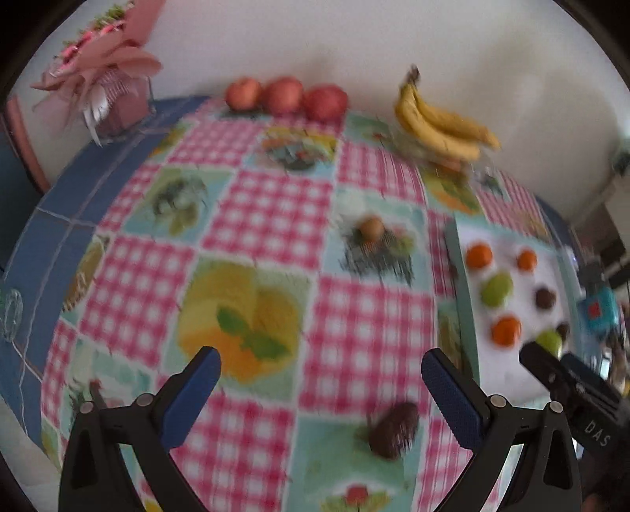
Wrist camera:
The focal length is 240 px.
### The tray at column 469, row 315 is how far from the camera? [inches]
It's roughly 7.9 inches from the lens.

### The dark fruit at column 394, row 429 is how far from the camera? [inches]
It's roughly 5.8 inches from the lens.

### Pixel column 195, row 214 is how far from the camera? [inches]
It's roughly 9.3 inches from the lens.

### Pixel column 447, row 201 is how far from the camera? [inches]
It's roughly 11.8 inches from the lens.

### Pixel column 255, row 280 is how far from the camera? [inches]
It's roughly 8.4 inches from the lens.

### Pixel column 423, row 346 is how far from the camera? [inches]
It's roughly 8.2 inches from the lens.

